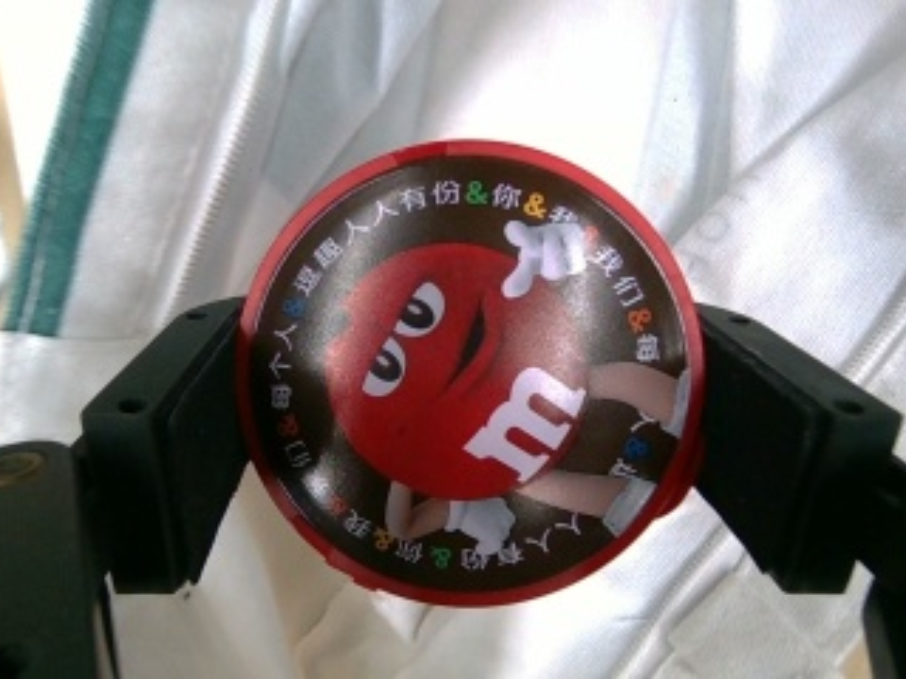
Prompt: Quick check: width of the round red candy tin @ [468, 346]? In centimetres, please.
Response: 5.9 centimetres wide.

